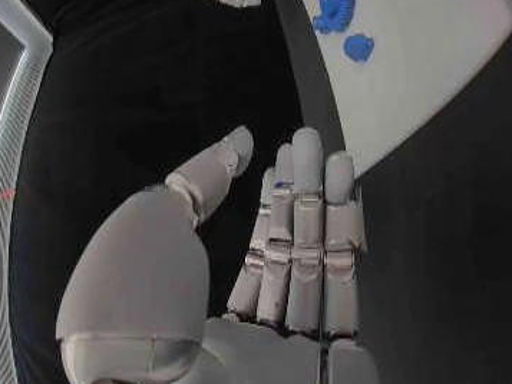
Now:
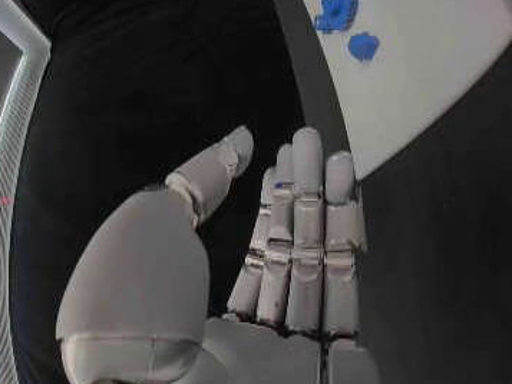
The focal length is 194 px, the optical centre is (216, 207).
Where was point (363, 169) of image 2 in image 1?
[361, 168]
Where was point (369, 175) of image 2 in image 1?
[365, 173]
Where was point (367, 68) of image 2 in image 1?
[363, 68]
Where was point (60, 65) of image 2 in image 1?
[62, 60]
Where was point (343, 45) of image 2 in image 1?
[340, 45]
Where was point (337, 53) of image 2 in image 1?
[335, 54]
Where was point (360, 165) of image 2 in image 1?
[359, 164]
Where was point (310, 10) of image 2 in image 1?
[309, 11]
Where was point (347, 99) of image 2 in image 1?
[343, 99]
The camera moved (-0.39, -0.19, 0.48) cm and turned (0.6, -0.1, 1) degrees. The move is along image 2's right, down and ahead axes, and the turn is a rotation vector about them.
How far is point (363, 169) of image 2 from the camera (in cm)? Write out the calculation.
Same point in image 1: (361, 168)
Lens distortion: too large to triangulate
Depth ~ 16.3 cm
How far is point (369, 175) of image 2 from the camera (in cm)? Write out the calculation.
Same point in image 1: (365, 173)
Lens distortion: too large to triangulate
Depth ~ 15.5 cm
